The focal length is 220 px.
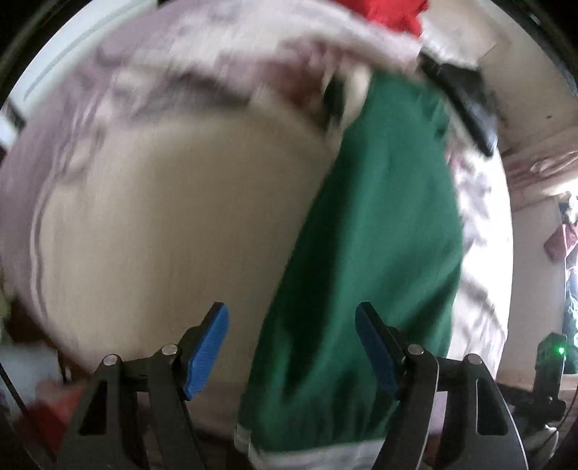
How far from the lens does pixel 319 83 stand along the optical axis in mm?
303

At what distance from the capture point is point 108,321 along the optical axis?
0.621 feet

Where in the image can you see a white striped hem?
(310, 451)

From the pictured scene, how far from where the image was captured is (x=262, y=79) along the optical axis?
10.91 inches

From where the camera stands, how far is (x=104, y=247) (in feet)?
0.655

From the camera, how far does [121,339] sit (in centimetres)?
19.1

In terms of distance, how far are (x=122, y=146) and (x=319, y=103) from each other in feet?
0.987

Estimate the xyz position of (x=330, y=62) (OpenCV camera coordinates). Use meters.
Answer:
(0.077, -0.352, 0.321)

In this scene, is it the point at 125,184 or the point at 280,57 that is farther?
the point at 280,57

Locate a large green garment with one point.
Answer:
(365, 260)

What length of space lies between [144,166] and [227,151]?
0.112m

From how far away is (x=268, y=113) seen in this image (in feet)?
0.878

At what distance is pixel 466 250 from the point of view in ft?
1.084

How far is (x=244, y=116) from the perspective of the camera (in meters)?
0.258

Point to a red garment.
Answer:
(393, 14)

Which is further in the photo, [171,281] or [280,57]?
[280,57]

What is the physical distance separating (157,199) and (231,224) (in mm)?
98

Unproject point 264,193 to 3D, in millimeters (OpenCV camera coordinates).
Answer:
(-31, -57, 252)

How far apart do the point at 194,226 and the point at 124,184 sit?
118 mm
